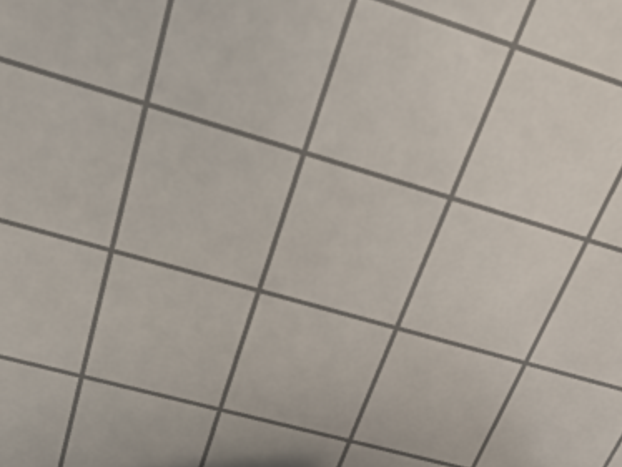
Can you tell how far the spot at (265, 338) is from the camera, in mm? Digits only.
118

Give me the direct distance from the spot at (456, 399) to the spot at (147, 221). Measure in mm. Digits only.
55

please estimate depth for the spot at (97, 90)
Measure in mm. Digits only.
104

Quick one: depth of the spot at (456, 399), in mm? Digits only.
123

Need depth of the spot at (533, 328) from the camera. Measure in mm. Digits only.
119

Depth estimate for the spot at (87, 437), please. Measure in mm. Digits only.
123

